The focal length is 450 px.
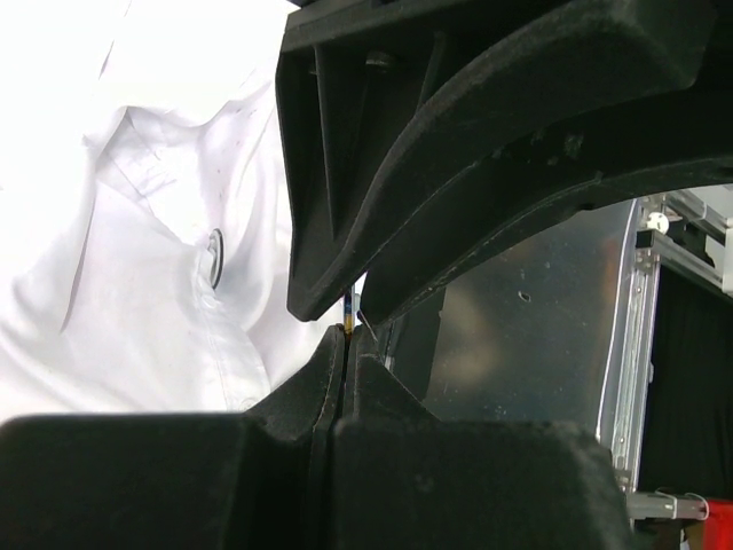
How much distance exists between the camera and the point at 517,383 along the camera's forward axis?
578mm

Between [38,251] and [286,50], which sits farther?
[38,251]

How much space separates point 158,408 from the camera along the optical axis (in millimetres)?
240

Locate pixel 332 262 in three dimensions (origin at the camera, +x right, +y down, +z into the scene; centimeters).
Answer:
(-1.0, -0.5, 12.4)

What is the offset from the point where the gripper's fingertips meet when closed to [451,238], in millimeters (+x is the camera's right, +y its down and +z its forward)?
(30, -31, -19)

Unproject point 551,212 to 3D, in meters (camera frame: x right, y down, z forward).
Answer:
(0.047, -0.018, 0.116)

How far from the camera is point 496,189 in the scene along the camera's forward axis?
0.386ft

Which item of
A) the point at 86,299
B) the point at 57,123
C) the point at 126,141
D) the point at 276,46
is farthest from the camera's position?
the point at 276,46

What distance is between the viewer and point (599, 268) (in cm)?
68.3

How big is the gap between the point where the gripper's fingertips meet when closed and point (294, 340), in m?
0.136

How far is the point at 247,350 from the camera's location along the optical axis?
0.858ft

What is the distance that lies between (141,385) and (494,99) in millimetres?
246

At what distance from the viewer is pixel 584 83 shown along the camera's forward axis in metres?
0.064

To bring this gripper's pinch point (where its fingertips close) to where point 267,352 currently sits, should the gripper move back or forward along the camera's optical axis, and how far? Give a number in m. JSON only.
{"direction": "forward", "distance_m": 0.122}

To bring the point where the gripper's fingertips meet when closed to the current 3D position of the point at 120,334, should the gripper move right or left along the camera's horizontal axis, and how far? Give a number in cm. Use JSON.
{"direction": "left", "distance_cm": 14.3}

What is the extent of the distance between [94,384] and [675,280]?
0.900 metres

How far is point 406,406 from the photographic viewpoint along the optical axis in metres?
0.083

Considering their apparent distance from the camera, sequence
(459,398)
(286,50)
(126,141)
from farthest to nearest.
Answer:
(459,398) > (126,141) > (286,50)

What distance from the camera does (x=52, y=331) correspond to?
0.254 m

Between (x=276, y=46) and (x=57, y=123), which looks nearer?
(x=57, y=123)

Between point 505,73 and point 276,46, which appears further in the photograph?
point 276,46

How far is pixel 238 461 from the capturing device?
0.120ft

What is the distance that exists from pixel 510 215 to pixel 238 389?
185 mm

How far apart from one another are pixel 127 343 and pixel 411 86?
236 millimetres

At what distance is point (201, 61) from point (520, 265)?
1.435ft

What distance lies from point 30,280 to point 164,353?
0.081 m

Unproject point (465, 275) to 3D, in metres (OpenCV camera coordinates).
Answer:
(0.115, -0.006, 0.537)
